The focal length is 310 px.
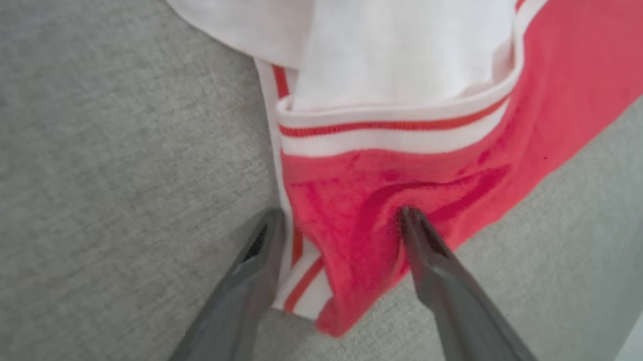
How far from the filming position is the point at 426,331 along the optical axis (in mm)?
122

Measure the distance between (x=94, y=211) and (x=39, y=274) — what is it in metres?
0.022

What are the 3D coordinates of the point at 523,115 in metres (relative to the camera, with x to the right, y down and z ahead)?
(0.094, -0.030, 0.135)

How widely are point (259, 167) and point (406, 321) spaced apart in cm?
8.1

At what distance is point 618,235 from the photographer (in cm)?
16.5

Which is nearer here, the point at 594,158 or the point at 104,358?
the point at 104,358

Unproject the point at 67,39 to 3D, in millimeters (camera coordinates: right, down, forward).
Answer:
(-76, -42, 94)

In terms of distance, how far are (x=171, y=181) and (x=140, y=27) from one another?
0.050 metres

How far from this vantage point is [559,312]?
0.148 meters

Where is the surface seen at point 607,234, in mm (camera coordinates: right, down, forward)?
(163, 31, 162)

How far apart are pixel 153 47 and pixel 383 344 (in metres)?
0.131

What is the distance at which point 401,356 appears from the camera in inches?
4.67

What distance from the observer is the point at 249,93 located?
0.107 meters

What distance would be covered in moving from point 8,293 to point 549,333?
213 millimetres

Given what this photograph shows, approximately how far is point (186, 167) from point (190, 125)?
0.044 feet

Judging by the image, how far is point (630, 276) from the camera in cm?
17.1

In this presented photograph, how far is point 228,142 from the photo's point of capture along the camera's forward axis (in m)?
0.104

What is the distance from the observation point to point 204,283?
101 mm

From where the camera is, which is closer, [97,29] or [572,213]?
[97,29]

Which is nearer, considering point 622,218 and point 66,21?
point 66,21

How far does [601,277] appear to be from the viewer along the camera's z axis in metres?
0.160
